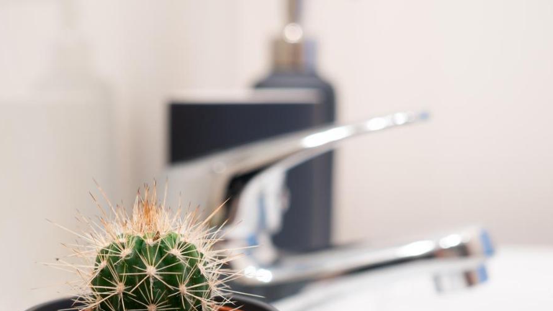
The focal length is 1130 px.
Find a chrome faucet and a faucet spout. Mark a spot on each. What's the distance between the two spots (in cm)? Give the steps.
Chrome faucet: pixel (322, 264), depth ~ 50.3 cm
Faucet spout: pixel (370, 267), depth ~ 49.8 cm
Offset in the image plane ~ 2.0 cm
Depth offset = 50.3 - 49.8 = 0.5 cm
Straight-line distance = sqrt(offset in the image plane**2 + depth offset**2) = sqrt(2.0**2 + 0.5**2) = 2.1 cm
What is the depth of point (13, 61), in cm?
41.2
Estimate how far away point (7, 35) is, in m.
0.405
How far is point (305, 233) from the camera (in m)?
0.666
